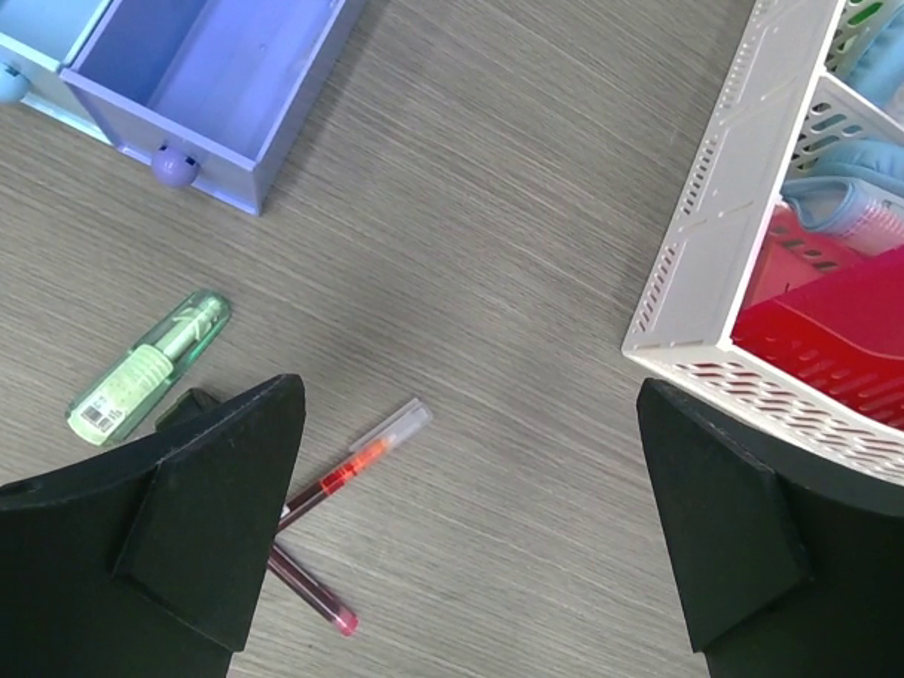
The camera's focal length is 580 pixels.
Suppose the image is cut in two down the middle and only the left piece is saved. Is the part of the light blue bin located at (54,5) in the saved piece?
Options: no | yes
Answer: yes
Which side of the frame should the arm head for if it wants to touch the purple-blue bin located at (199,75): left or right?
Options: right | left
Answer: left
